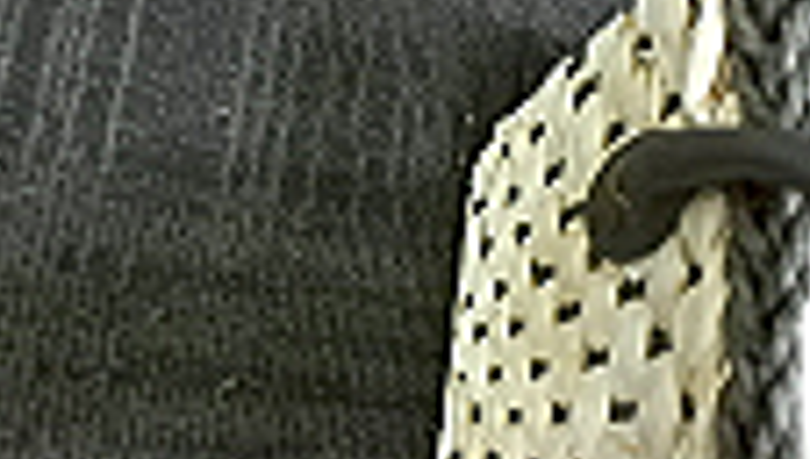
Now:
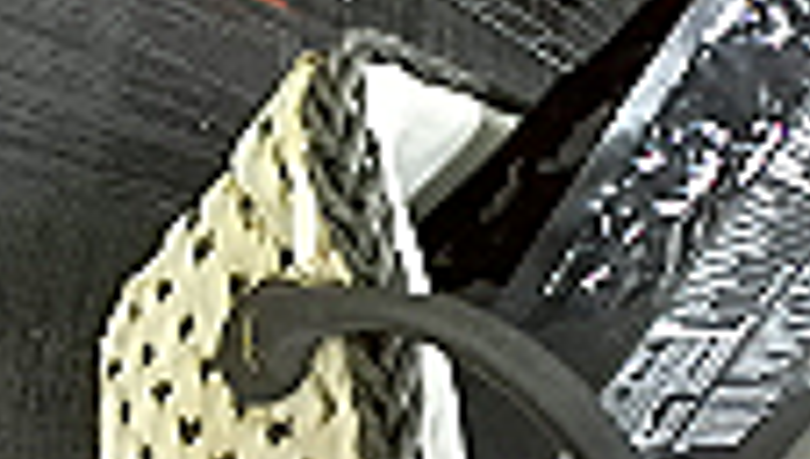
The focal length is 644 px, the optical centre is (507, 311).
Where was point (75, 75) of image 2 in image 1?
out of view
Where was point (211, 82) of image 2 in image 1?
out of view
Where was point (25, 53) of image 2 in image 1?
out of view
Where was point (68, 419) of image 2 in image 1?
hidden
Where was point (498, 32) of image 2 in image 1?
out of view
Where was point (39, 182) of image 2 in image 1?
out of view
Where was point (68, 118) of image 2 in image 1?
out of view
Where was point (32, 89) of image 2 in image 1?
out of view
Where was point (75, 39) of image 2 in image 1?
out of view
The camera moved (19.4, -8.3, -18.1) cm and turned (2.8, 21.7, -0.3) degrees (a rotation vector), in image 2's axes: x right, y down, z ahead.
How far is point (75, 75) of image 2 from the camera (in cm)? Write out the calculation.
Match in image 1: out of view, so can't triangulate
Depth by eye ~ 48.3 cm
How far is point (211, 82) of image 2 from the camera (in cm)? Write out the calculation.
Match in image 1: out of view, so can't triangulate
Depth by eye ~ 56.1 cm
